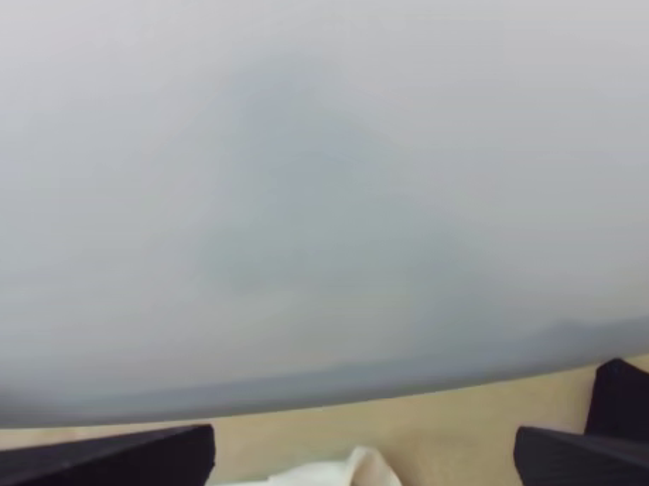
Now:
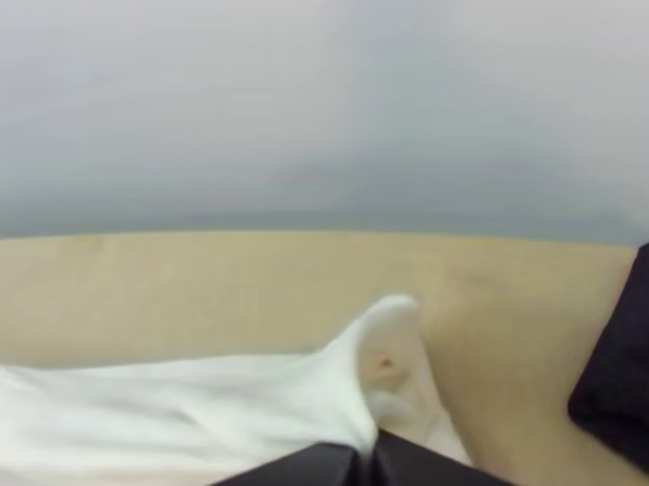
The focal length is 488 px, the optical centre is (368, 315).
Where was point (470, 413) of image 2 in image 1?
out of view
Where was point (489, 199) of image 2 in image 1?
[442, 340]
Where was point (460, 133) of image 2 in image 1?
[405, 288]
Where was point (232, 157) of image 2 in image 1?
[183, 340]
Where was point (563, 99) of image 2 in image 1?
[503, 236]
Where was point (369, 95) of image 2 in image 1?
[311, 268]
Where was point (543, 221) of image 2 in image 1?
[496, 347]
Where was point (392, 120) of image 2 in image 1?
[337, 288]
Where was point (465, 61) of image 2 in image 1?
[403, 221]
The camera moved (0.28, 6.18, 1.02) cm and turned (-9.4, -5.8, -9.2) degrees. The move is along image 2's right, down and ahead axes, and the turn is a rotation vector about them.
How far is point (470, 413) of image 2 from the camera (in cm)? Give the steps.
In image 1: out of view, so can't triangulate
Depth ≈ 25.7 cm
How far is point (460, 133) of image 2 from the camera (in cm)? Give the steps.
In image 1: (405, 288)
Lens distortion: too large to triangulate
Depth ≈ 32.5 cm
